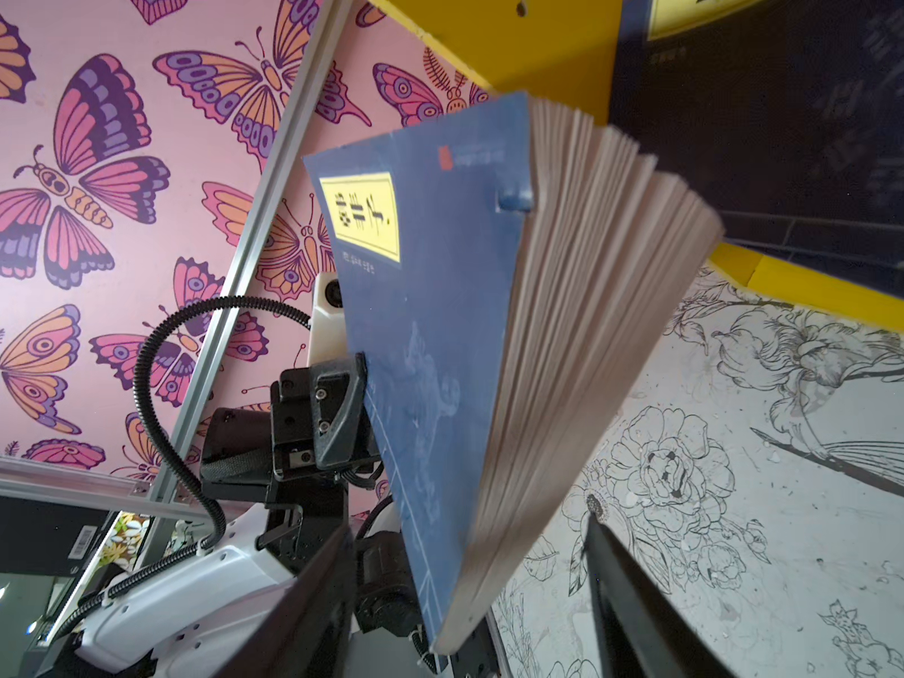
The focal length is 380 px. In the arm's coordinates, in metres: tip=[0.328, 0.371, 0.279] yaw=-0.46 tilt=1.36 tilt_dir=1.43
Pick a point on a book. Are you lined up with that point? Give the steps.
Book: at (521, 248)
Spot straight below the gripper: (867, 622)
Gap right in the picture ≈ 0.057 m (as if seen from straight overhead; perspective puts the point's pixel left of the landing spot)
Gap up in the picture ≈ 0.028 m
Picture right, in the arm's axes = (cos(yaw), sin(yaw)) = (cos(-0.46), sin(-0.46)) = (0.896, -0.444)
Picture up, in the arm's axes = (-sin(yaw), cos(yaw)) = (0.444, 0.896)
Move = gap right · picture right + gap up · picture up = 0.057 · (0.896, -0.444) + 0.028 · (0.444, 0.896) = (0.064, 0.000) m
New position = tip + move = (0.328, 0.371) + (0.064, 0.000) = (0.392, 0.371) m
Distance to move = √(0.064² + 0.000²) = 0.064 m
Lined up (within 0.02 m)? 0.064 ≥ 0.02, so no
